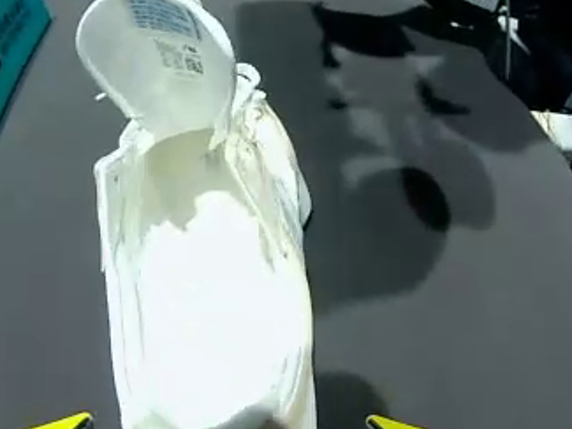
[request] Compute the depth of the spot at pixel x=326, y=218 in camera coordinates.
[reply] 0.260 m
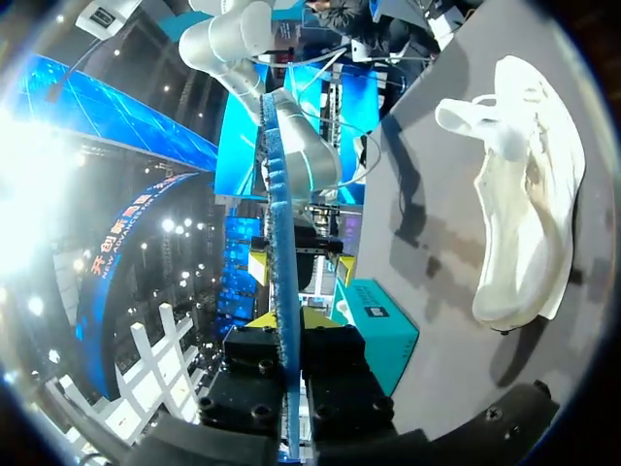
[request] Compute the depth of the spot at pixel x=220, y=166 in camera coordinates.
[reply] 2.363 m
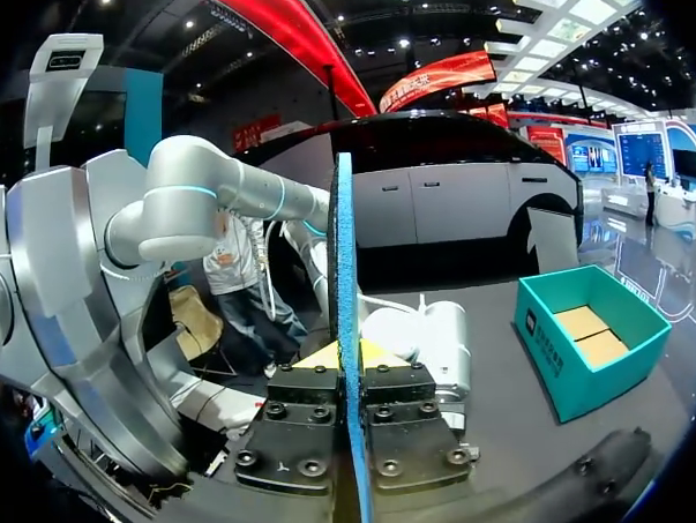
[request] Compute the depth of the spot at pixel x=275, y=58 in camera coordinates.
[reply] 3.576 m
